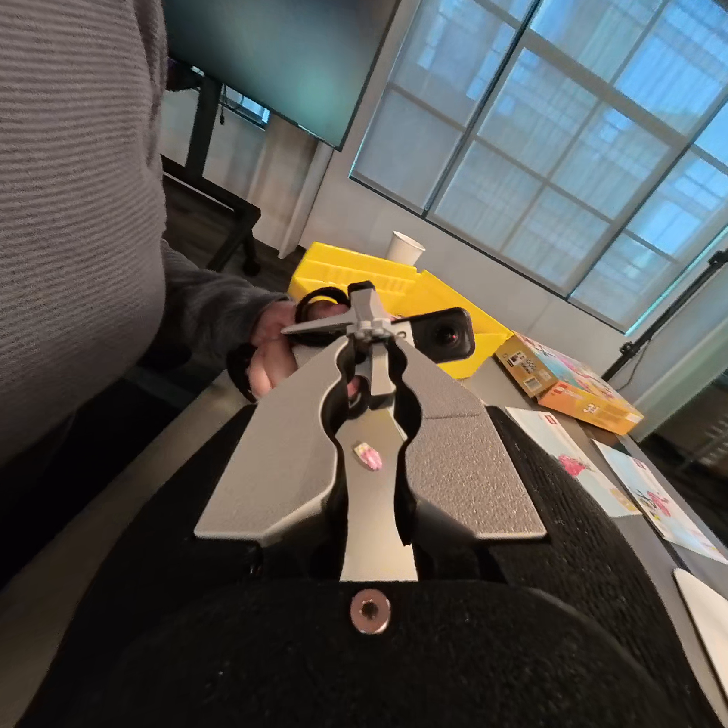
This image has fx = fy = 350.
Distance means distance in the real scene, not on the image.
Prompt: What's the straight distance from the point at (712, 231) over to the point at (55, 367)?
Response: 4206 millimeters

Prompt: Need depth of the point at (55, 367) from the camera.
Response: Estimated at 190 millimeters.

Prompt: Kindly provide the distance between the point at (354, 312) and the point at (707, 152).
Response: It comes to 3941 millimeters.

